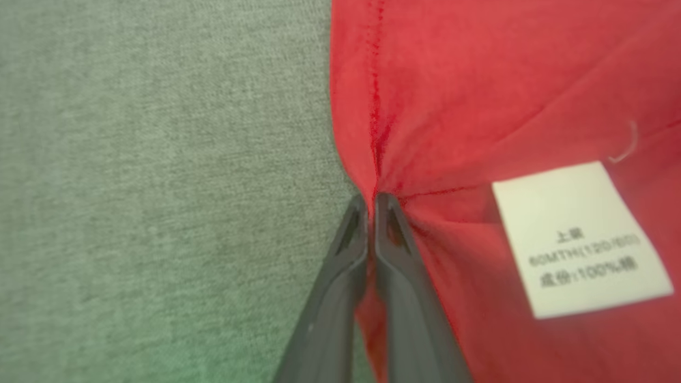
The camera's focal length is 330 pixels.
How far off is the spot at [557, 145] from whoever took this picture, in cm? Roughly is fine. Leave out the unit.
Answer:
9
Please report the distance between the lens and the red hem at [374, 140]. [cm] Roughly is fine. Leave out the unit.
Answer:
10
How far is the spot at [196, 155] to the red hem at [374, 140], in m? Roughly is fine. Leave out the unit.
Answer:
0.05
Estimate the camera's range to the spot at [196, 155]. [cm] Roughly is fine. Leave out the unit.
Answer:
10
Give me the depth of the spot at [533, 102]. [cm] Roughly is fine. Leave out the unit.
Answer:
10
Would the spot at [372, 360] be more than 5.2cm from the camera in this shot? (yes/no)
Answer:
yes
